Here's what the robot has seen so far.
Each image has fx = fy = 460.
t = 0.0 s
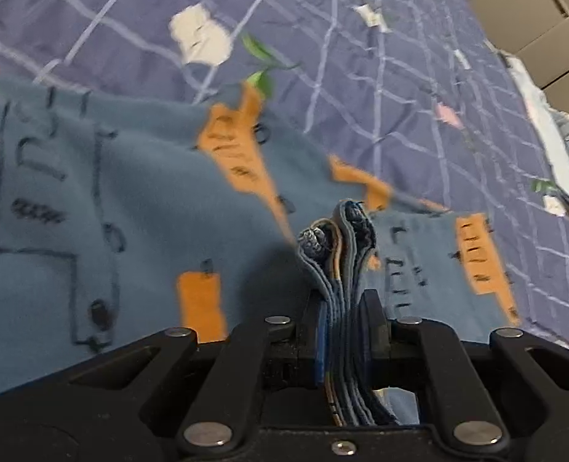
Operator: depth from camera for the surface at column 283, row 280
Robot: 190 mm
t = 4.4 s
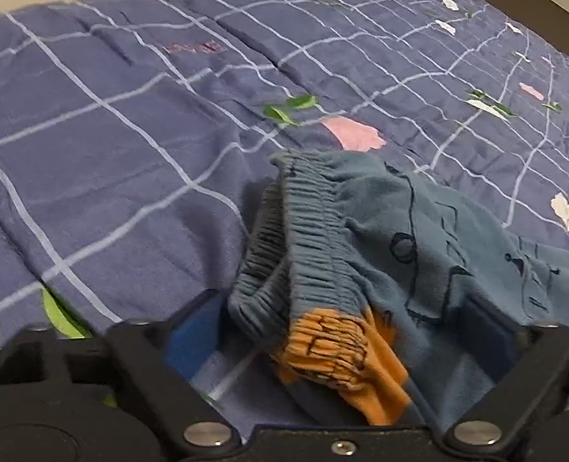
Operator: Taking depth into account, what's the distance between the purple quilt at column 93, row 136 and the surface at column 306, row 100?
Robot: 148 mm
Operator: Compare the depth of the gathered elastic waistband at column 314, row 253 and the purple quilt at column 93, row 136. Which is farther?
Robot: The purple quilt
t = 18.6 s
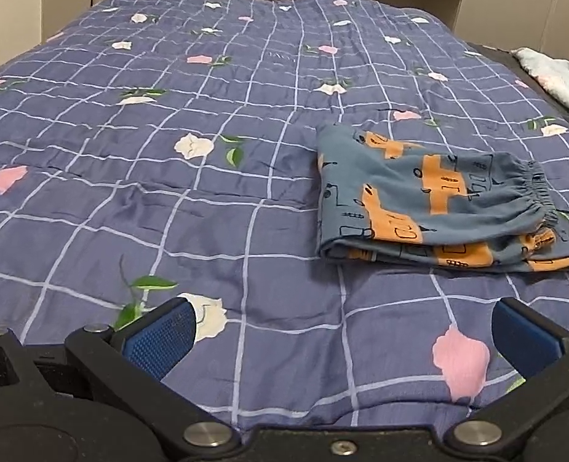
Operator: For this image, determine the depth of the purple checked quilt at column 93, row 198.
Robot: 374 mm
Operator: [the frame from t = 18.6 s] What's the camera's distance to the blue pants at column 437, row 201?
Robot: 363 mm
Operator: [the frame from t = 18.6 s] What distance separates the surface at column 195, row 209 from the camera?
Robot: 383 mm
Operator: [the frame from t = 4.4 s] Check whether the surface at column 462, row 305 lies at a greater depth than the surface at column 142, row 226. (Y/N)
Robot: N
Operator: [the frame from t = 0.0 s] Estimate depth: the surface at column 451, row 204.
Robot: 331 mm
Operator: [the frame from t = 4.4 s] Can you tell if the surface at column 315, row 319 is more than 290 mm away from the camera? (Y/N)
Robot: N
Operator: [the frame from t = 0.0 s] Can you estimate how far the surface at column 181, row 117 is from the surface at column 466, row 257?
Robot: 197 mm
